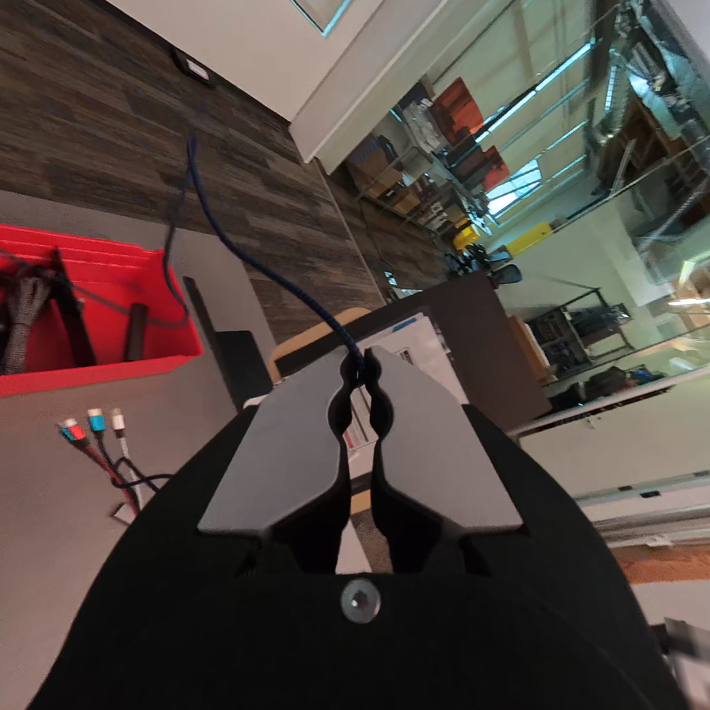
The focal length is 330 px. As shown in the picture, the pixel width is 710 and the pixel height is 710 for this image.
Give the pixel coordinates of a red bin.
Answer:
(102, 358)

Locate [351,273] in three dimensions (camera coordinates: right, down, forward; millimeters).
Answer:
(-23, -716, 2981)

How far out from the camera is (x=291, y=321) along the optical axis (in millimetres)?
2061

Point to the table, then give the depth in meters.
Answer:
[34,530], 0.419 meters

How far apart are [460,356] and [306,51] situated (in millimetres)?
3345

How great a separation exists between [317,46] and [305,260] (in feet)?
5.90

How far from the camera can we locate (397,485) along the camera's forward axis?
0.07 meters

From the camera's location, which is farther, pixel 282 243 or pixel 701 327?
pixel 701 327

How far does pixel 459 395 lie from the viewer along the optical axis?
0.54m

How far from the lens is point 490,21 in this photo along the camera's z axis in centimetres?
329.1

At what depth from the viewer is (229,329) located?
0.78 m

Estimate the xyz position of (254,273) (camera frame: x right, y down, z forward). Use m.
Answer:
(-0.593, -0.484, 2.016)

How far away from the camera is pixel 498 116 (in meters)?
4.66

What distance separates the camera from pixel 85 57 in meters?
1.83

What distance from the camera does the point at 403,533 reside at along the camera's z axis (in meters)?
0.07

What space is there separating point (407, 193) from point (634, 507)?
4.24 m

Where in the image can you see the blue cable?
[269, 273]

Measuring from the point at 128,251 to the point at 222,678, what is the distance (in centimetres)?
68.8

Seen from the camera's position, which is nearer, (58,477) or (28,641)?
(28,641)

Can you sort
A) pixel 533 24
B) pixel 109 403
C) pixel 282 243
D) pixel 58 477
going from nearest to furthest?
pixel 58 477
pixel 109 403
pixel 282 243
pixel 533 24
